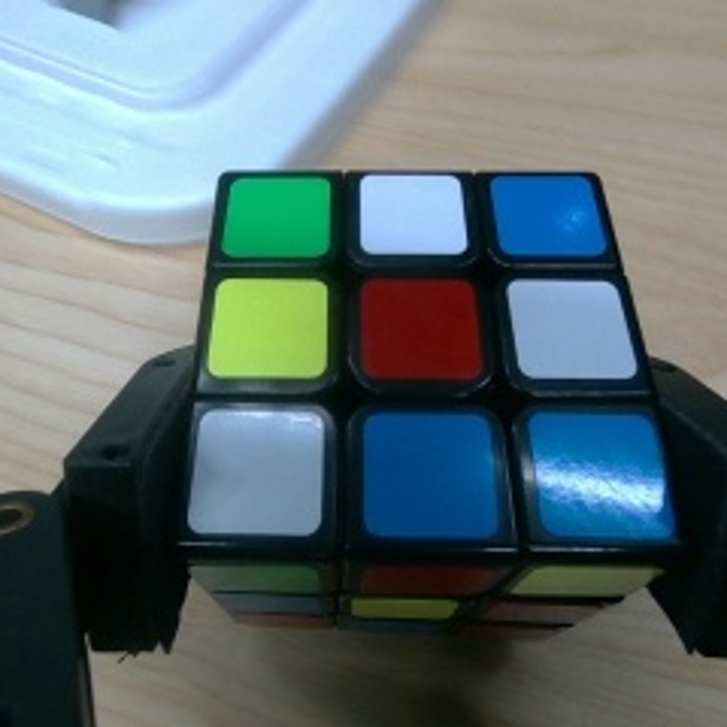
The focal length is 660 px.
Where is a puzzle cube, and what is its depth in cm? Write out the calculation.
Pixel: (422, 355)
Endpoints: (195, 404), (655, 404)
Apparent size = 655 − 195 = 460 px
True size ≈ 5.5 cm
Distance = focal length × true size ÷ apparent size = 660 × 5.5 ÷ 460 = 7.9 cm
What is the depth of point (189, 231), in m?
0.168
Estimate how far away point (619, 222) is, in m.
0.172
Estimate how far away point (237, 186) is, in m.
0.092
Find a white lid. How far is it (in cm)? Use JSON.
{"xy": [107, 104], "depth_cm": 18.2}
